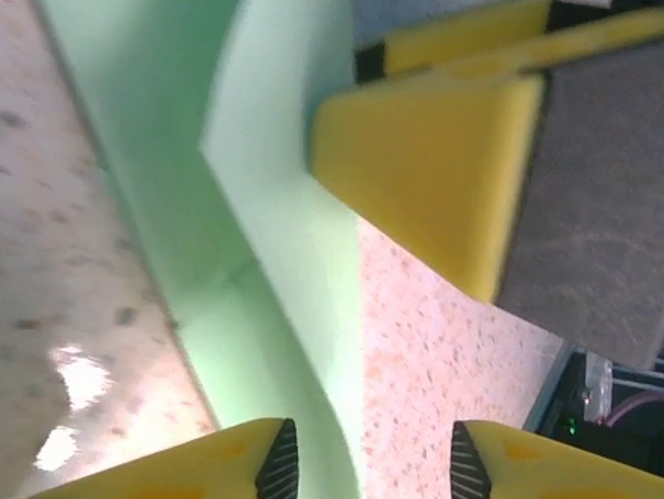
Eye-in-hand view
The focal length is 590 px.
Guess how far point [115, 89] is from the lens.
about 0.096 meters

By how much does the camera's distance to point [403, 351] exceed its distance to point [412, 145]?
about 0.108 meters

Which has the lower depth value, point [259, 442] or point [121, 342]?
point [259, 442]

